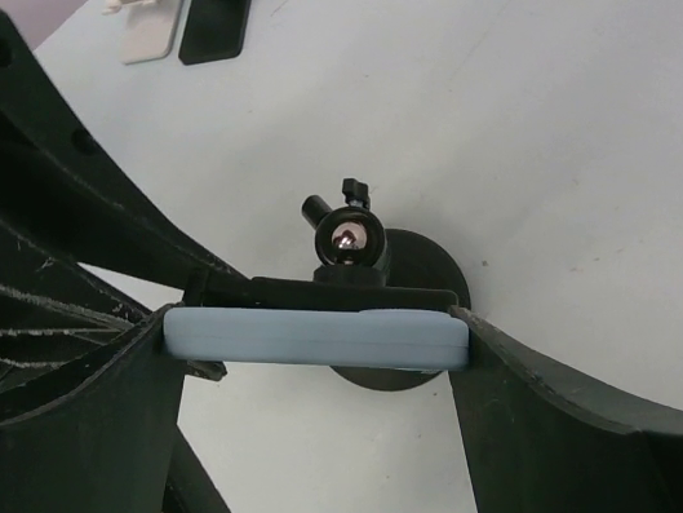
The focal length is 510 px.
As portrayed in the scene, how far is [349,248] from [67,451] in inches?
4.90

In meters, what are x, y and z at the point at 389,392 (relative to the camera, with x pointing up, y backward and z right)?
(-0.092, -0.344, 0.032)

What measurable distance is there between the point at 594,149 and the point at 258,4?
35.5 centimetres

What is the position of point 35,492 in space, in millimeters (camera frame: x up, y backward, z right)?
(-32, -65, -41)

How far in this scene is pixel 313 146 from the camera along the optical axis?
0.433 meters

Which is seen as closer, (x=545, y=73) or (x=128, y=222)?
(x=128, y=222)

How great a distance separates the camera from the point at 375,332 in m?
0.113

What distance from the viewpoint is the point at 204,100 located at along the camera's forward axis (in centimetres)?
48.8

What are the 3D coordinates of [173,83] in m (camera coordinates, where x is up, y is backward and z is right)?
(0.176, -0.508, -0.171)

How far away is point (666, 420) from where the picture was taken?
69 millimetres

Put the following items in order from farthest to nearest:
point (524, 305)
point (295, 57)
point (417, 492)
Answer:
1. point (295, 57)
2. point (524, 305)
3. point (417, 492)

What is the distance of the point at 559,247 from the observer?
1.141 feet

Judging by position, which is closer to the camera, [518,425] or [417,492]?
[518,425]

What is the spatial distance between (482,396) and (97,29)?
634mm

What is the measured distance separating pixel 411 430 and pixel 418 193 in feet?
0.570

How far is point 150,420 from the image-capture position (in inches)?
4.21

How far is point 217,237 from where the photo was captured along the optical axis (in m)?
0.426

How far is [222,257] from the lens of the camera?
419mm

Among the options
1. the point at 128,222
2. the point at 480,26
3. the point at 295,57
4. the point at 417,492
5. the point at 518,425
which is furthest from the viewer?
the point at 295,57

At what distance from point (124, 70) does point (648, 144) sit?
19.65 inches

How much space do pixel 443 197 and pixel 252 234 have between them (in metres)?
0.157

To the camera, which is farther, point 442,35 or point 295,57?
point 295,57

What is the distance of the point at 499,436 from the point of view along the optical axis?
4.09 inches
